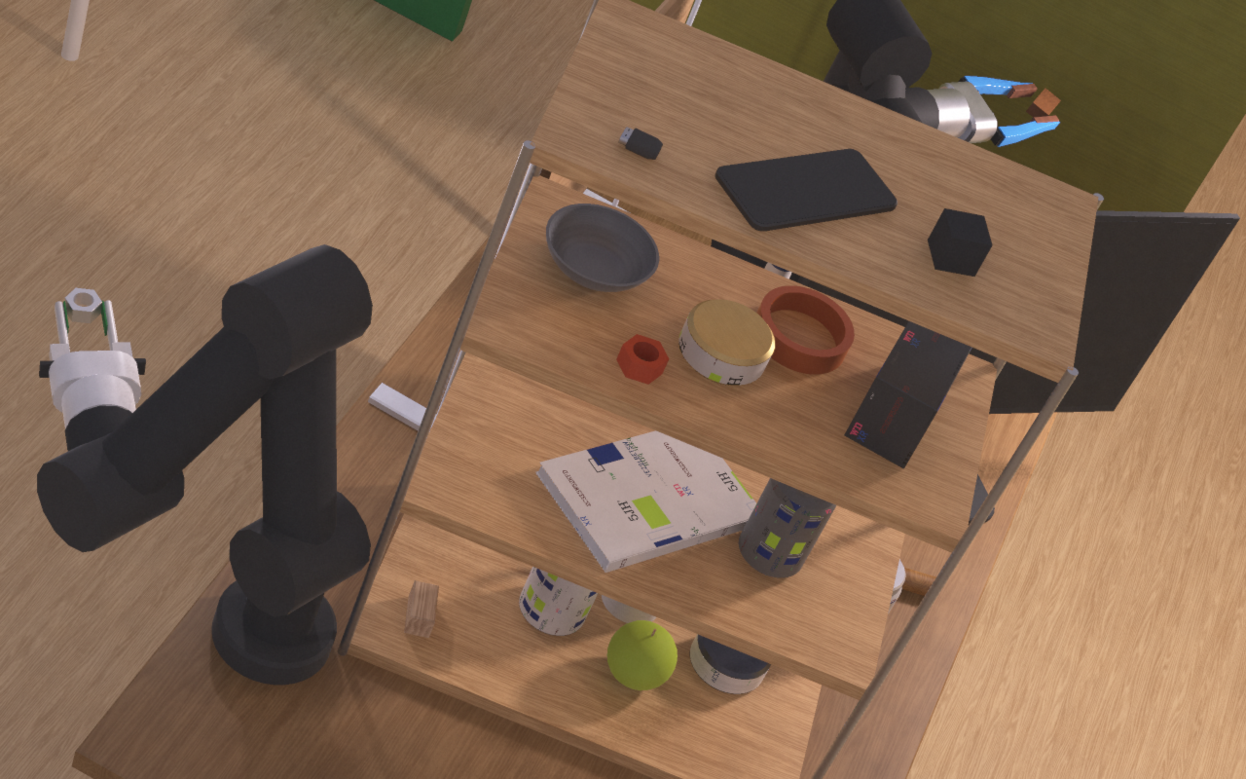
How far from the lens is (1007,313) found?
6.548 ft

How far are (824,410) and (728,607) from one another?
234mm

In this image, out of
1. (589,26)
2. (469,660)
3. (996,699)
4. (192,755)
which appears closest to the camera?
(589,26)

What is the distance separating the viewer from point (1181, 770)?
11.600ft

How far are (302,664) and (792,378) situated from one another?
57.5cm

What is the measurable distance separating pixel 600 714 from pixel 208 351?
586 mm

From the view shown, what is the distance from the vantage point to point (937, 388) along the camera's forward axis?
213.1cm

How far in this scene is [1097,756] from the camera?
3503mm

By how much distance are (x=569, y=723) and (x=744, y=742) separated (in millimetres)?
192

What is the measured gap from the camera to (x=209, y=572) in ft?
10.586

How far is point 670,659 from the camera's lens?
2.448m

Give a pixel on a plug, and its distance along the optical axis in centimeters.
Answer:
(641, 143), 198.0 centimeters

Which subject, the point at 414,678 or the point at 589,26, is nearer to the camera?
the point at 589,26

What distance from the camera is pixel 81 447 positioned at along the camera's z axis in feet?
7.253

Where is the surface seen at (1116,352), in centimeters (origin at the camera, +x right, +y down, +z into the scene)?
(58.7, -4.5, 281.0)

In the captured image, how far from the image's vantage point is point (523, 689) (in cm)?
243.3

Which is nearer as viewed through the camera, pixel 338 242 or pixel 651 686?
pixel 651 686

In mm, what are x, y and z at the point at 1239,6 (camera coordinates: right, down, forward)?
(718, -446, 2746)
